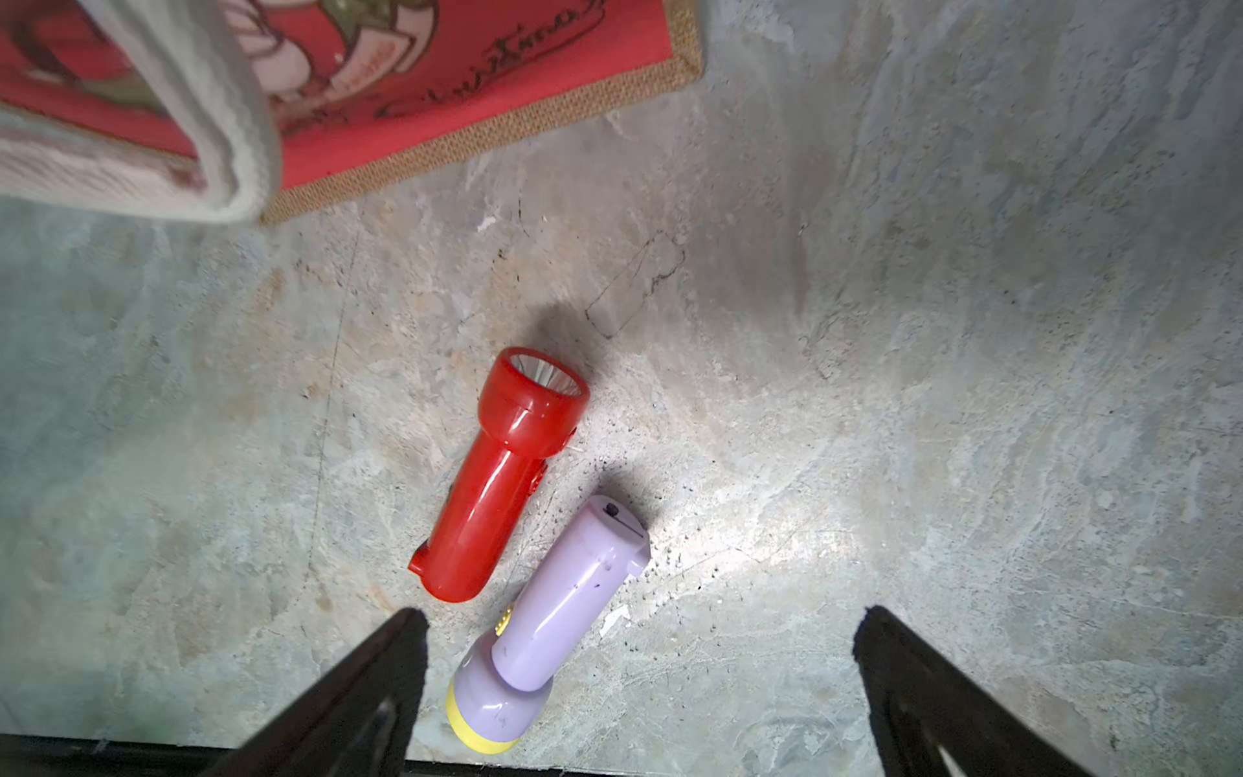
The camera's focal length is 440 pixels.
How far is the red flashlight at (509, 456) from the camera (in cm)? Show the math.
Actual size ≈ 12.2 cm
Edge pixels: (449, 602), (551, 357)
Apparent size = √((551 − 449)² + (602 − 357)²) = 265 px
Depth = focal length × actual size ÷ apparent size = 440 × 12.2 ÷ 265 = 20.3 cm
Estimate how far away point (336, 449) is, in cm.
25.4
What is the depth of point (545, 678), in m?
0.210
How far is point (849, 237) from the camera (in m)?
0.193
